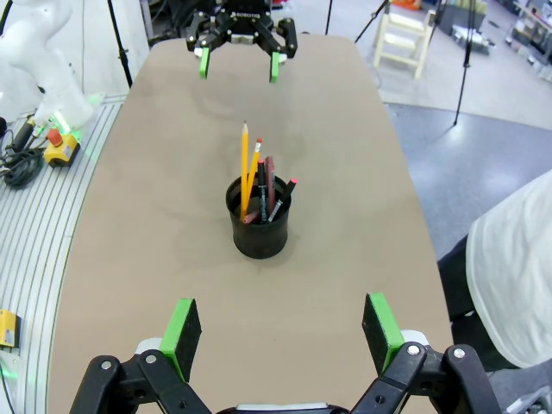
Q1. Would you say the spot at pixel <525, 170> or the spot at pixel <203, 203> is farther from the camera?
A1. The spot at pixel <525, 170>

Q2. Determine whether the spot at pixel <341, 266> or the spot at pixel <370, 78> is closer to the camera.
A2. The spot at pixel <341, 266>

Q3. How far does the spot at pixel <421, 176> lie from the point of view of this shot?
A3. 180.2cm

